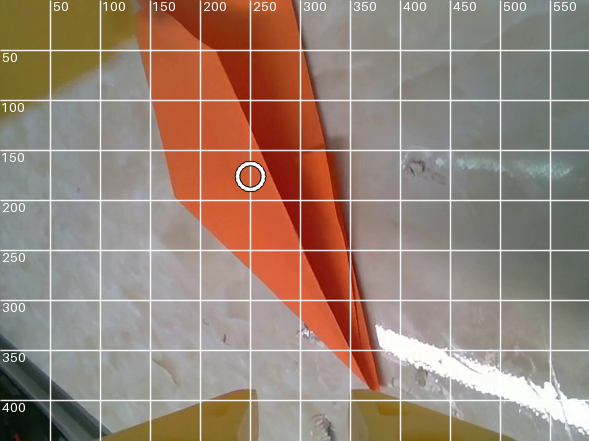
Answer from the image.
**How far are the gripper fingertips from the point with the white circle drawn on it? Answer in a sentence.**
Measured from the fingertips, the point with the white circle drawn on it is 0.107 m away.

